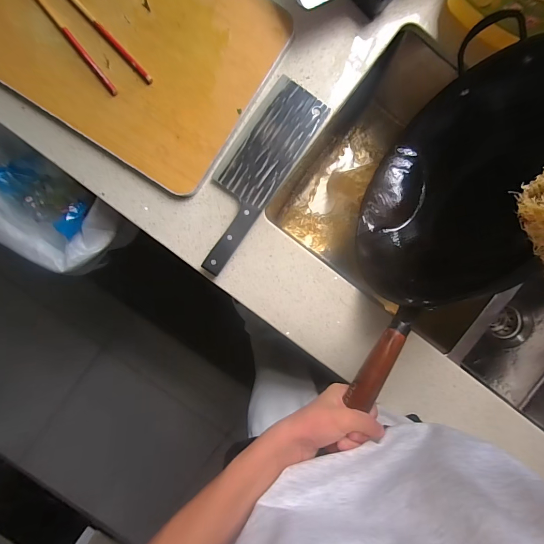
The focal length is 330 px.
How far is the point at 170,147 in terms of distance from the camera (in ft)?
1.55

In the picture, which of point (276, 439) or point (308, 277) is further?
point (308, 277)

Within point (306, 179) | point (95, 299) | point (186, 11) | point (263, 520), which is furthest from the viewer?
point (95, 299)

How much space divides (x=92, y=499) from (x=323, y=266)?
5.126ft

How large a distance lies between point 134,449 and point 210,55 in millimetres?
1639

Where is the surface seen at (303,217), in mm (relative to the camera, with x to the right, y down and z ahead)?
(71, -115, 689)

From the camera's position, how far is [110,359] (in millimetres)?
1482

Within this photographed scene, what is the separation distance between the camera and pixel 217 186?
19.15 inches

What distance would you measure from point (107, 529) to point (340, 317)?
1575 mm

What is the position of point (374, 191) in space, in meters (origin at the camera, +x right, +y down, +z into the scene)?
(0.179, -0.141, 0.558)

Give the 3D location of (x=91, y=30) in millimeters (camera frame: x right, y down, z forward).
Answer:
(-244, -331, 467)

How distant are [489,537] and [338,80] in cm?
53.0

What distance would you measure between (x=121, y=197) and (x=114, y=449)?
55.55 inches

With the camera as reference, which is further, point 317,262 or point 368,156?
point 368,156

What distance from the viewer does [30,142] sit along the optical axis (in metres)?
0.49

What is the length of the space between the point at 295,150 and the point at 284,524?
435 mm

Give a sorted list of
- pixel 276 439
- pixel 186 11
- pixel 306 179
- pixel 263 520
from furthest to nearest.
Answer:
pixel 306 179 → pixel 186 11 → pixel 276 439 → pixel 263 520

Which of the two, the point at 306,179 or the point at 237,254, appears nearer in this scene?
the point at 237,254

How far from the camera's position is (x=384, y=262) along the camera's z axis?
1.713 ft

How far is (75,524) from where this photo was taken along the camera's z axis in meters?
1.36

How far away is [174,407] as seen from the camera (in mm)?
1697

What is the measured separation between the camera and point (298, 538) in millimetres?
255

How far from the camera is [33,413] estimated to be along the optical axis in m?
1.37
